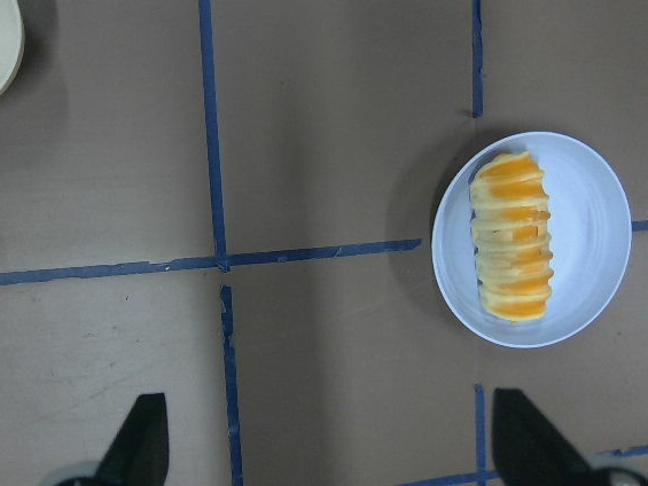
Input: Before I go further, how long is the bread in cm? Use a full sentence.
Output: Tip to tip, the bread measures about 14.8cm.
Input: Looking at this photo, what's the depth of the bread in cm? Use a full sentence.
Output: The estimated depth of the bread from the camera is 45.9cm.
